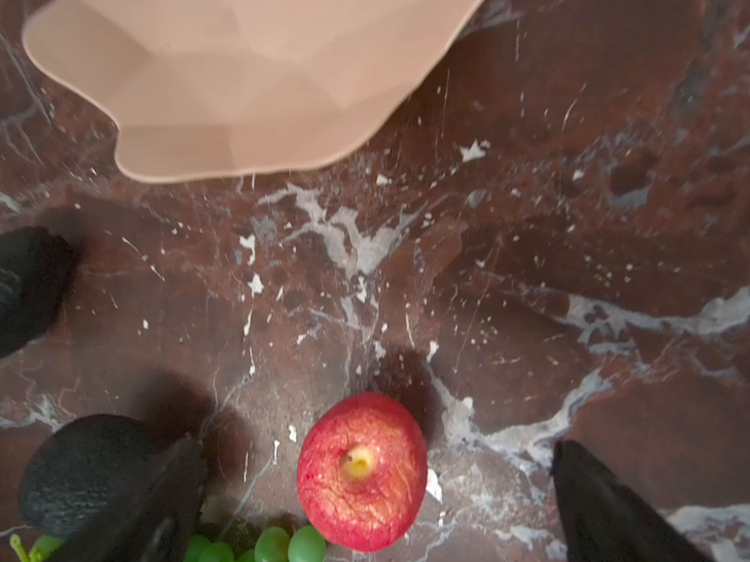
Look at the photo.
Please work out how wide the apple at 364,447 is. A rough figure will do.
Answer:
5 cm
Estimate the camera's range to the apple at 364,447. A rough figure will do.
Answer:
16 cm
